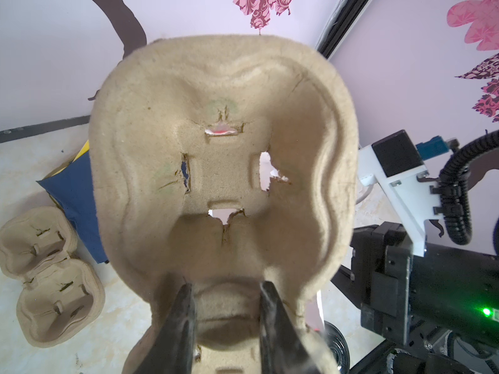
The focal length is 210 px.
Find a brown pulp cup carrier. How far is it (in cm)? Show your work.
Location: (61, 299)
Endpoints: (16, 217), (75, 334)
Apparent size = √((75 - 16)² + (334 - 217)²) = 131 px
True size ≈ 21.1 cm
Depth = focal length × true size / apparent size = 210 × 21.1 / 131 = 33.8 cm
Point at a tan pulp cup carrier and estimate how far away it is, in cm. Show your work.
Location: (202, 102)
Endpoints: (96, 205), (354, 203)
Apparent size = √((354 - 96)² + (205 - 203)²) = 258 px
True size ≈ 10.6 cm
Depth = focal length × true size / apparent size = 210 × 10.6 / 258 = 8.6 cm
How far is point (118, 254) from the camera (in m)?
0.09
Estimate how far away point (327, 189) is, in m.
0.09
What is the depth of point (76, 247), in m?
0.38
